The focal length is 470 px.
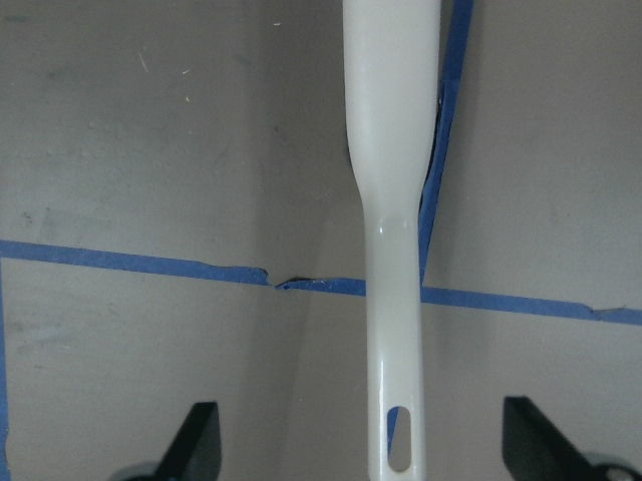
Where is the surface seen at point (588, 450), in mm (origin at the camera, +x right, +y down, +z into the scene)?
(173, 136, 301)

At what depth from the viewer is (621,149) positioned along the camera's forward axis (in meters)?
0.250

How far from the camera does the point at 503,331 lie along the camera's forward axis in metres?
0.277

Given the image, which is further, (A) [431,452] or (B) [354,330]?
(A) [431,452]

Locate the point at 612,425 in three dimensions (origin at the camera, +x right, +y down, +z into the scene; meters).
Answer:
(0.186, 0.118, 0.296)

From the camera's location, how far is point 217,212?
0.255m

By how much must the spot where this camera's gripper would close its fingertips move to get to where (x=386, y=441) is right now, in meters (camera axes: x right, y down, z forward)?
(0.015, 0.027, 0.036)

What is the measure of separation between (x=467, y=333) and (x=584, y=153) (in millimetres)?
119

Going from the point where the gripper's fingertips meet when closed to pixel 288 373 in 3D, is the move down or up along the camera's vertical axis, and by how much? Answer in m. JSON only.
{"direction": "down", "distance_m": 0.022}

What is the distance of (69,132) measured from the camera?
9.52 inches

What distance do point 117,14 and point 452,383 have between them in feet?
0.901

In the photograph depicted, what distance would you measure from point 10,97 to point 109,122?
5.1 centimetres

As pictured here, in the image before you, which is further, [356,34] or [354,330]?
[354,330]

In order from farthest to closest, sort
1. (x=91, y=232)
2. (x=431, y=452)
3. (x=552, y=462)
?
1. (x=431, y=452)
2. (x=91, y=232)
3. (x=552, y=462)

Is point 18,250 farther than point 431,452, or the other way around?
point 431,452

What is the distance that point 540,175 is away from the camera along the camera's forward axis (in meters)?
0.253

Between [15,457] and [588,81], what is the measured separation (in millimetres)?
403

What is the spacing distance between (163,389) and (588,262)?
0.859 ft

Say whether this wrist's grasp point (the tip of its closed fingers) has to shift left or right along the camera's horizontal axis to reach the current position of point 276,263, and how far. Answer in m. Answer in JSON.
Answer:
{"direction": "left", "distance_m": 0.038}

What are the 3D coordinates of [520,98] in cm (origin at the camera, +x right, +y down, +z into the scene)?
(10.3, -7.5, 24.2)

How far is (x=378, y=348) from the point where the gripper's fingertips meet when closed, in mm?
42

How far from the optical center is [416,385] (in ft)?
0.658

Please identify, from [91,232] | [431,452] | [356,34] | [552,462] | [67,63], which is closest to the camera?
[552,462]

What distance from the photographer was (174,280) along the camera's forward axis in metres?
0.264

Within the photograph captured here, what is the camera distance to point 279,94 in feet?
0.785

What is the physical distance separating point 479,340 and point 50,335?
0.253m

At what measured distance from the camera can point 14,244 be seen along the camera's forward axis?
0.257 m
